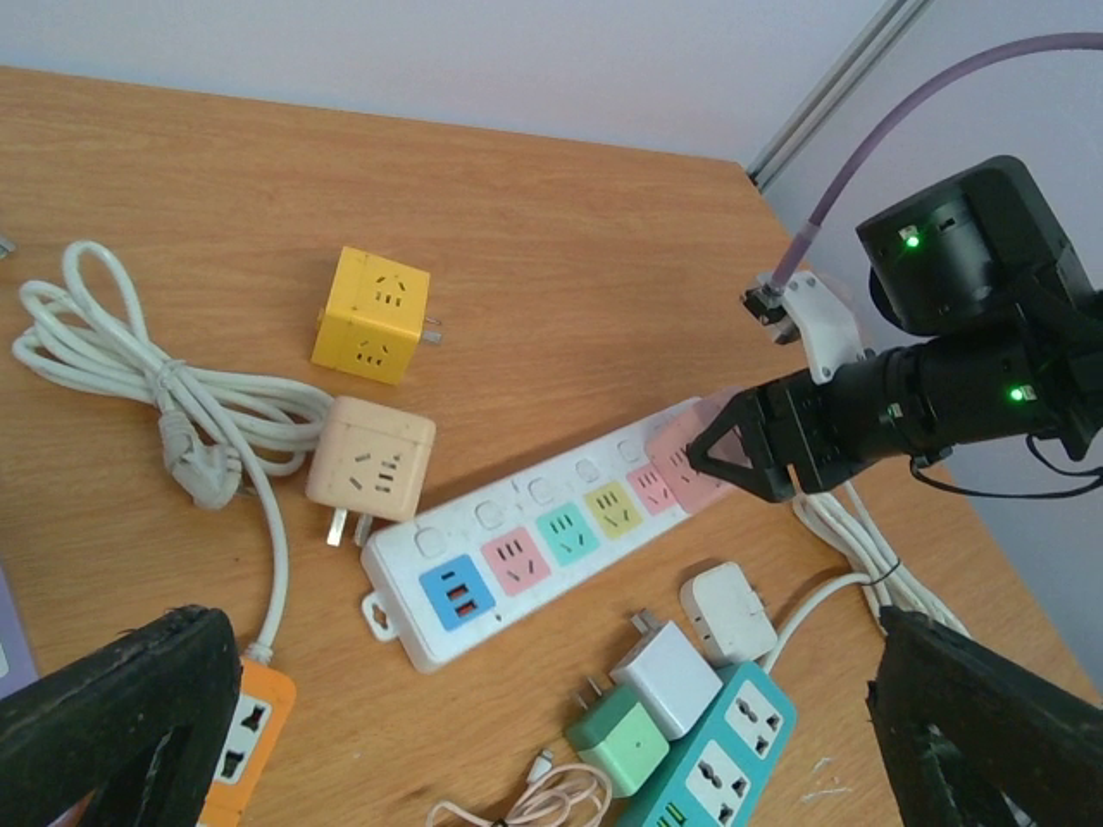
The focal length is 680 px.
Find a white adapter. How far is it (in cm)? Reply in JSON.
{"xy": [729, 619], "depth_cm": 45.6}
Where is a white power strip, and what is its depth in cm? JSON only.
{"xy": [457, 572], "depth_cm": 37.5}
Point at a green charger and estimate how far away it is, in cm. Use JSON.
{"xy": [617, 739], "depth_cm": 36.6}
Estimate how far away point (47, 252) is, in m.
0.401
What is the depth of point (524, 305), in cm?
55.6
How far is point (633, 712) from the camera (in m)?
0.378
